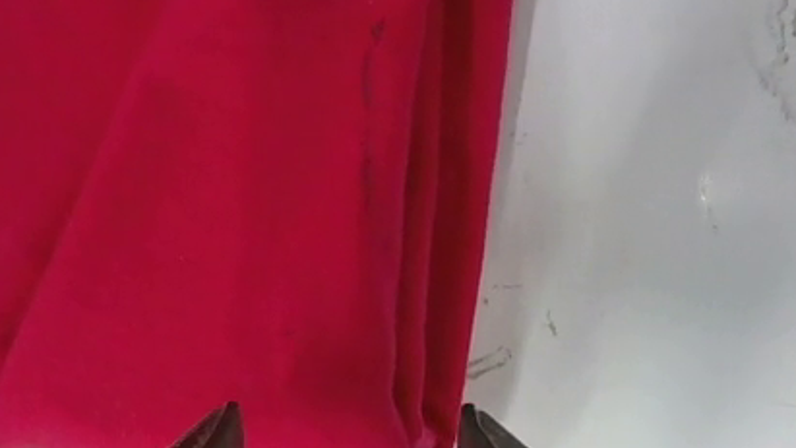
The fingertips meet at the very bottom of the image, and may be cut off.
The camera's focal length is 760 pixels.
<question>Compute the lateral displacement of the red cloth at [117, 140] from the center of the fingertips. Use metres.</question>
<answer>Left: 0.051 metres</answer>
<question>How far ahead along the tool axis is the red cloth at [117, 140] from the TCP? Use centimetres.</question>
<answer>6.0 centimetres</answer>
